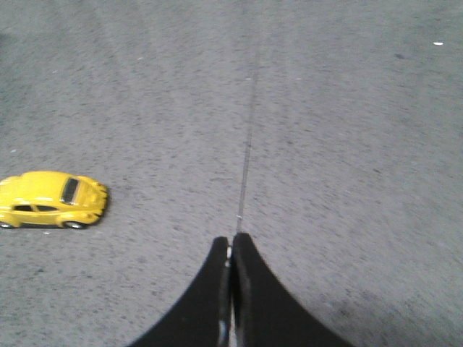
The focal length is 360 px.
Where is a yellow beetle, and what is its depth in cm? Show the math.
Pixel: (37, 198)
Edge pixels: (53, 224), (54, 171)
Size in the image = √((54 - 53)² + (224 - 171)²) = 53 px
True size ≈ 4.8 cm
Depth = focal length × true size / size in the image = 360 × 4.8 / 53 = 32.6 cm
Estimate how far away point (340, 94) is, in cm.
39.5
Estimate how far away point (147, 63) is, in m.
0.458
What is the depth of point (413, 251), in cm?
28.6
